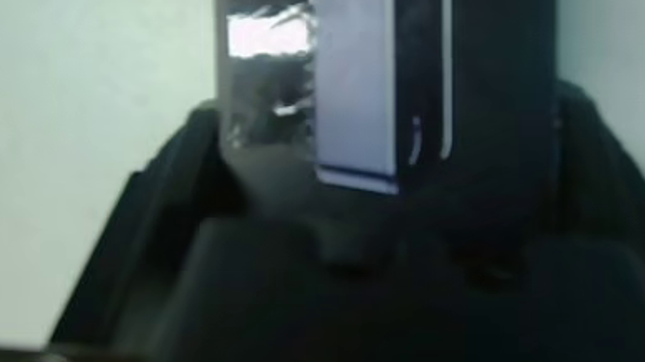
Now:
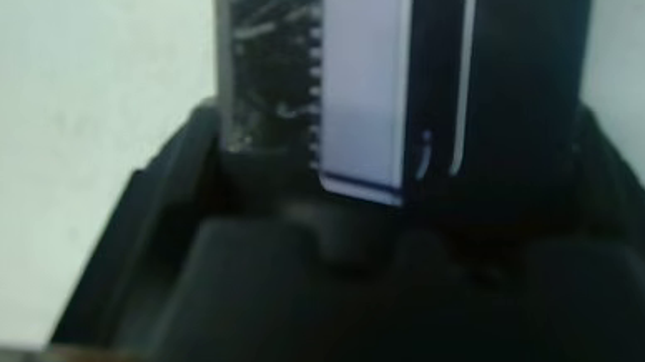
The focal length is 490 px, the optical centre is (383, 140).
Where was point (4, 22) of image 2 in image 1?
[43, 137]
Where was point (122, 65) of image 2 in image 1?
[139, 153]
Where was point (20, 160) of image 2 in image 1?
[66, 253]
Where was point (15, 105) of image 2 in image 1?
[58, 205]
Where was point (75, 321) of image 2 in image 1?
on the gripper
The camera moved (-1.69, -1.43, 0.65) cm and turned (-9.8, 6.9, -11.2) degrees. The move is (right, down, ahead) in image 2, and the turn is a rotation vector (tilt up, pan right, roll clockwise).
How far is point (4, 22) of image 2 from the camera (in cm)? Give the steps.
In image 1: (43, 137)
Lens distortion: small
Without the rotation = (43, 137) rotated by (9.8, -6.9, 11.2) degrees = (-48, -34)
Disparity in y = -34 - 22 = -56 px
Pixels from centre = -34 - 140 = -174 px
Depth = (focal length * move down - pixels from centre * move ahead) / disparity = (490 * (-1.43) - (-174) * 0.65) / (-56) = (-700.7 - (-113.1)) / (-56) = -587.6 / (-56) = 10.5 cm
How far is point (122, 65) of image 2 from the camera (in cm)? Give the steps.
In image 1: (139, 153)
Lens distortion: small
Without the rotation = (139, 153) rotated by (9.8, -6.9, 11.2) degrees = (66, 8)
Disparity in y = 8 - 65 = -57 px
Pixels from centre = 8 - 140 = -132 px
Depth = (focal length * move down - pixels from centre * move ahead) / disparity = (490 * (-1.43) - (-132) * 0.65) / (-57) = (-700.7 - (-85.8)) / (-57) = -614.9 / (-57) = 10.8 cm
